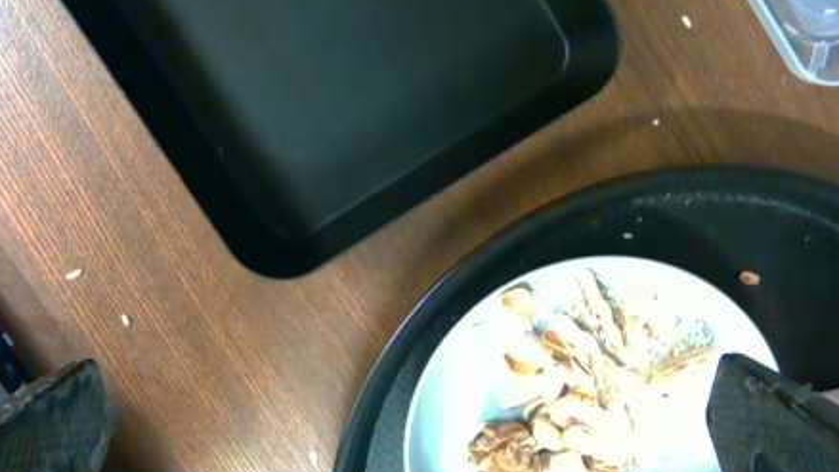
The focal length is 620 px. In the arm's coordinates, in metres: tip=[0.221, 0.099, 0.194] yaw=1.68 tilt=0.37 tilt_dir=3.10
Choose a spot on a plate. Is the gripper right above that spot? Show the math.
Plate: pixel (465, 377)
Where the gripper would land: (388, 211)
Error right in the picture ≈ 0.038 m
Error up in the picture ≈ -0.084 m
Picture right, in the arm's axes = (cos(yaw), sin(yaw)) = (cos(1.68), sin(1.68)) = (-0.109, 0.994)
Picture up, in the arm's axes = (-sin(yaw), cos(yaw)) = (-0.994, -0.109)
Move = error right × picture right + error up × picture up = 0.038 × (-0.109, 0.994) + (-0.084) × (-0.994, -0.109) = (0.079, 0.047) m
Target = tip + move = (0.221, 0.099) + (0.079, 0.047) = (0.300, 0.146) m
Length of the move = √(0.079² + 0.047²) = 0.092 m
Lined up (within 0.02 m)? 0.092 ≥ 0.02, so no
